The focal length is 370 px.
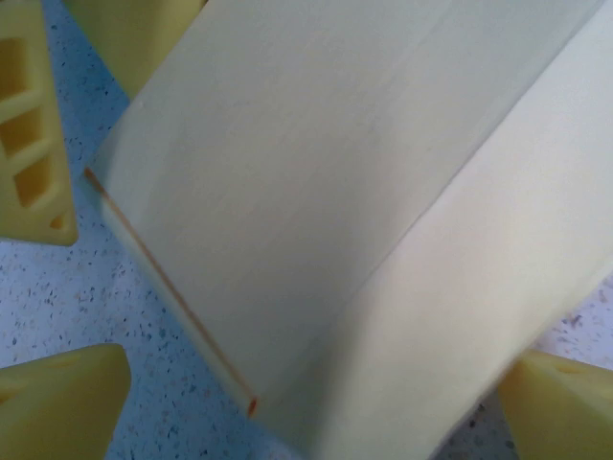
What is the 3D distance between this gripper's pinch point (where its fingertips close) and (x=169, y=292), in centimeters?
4.4

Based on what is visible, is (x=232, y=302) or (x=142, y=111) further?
(x=142, y=111)

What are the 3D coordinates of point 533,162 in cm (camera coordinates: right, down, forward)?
(4.8, -1.4, 7.8)

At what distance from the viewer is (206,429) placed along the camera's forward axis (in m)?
0.137

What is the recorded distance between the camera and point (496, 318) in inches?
3.07

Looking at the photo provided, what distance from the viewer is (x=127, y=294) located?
16.2 cm

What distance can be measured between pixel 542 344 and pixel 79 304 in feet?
0.604

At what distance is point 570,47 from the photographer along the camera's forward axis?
7.8 cm

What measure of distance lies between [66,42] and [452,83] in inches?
8.85

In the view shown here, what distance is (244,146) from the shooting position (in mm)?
101

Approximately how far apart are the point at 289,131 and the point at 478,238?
52 mm

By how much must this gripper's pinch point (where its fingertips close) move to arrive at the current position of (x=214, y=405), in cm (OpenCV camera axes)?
(-3.6, 3.1, 4.5)

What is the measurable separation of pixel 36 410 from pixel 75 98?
7.33 inches

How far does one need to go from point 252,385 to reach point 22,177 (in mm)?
68

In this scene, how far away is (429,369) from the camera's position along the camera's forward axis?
8.1cm

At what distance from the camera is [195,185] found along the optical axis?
105 mm

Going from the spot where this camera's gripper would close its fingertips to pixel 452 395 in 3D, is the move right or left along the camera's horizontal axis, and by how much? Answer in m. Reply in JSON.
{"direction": "right", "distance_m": 0.030}

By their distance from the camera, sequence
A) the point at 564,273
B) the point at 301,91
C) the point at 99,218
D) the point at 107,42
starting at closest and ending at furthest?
the point at 564,273 < the point at 301,91 < the point at 107,42 < the point at 99,218

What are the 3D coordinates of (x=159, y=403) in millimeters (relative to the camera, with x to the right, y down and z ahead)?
(-58, 69, 146)

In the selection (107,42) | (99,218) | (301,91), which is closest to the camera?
(301,91)

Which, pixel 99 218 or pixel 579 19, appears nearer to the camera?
pixel 579 19

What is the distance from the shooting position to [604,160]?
74 mm

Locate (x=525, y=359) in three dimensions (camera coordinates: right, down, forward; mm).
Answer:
(49, 29, 82)

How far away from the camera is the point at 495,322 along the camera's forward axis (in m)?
0.078

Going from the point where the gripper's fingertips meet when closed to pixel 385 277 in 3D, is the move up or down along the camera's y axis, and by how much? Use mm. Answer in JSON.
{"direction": "up", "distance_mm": 23}

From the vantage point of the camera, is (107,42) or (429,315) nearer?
(429,315)

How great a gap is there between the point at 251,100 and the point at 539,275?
0.269 ft
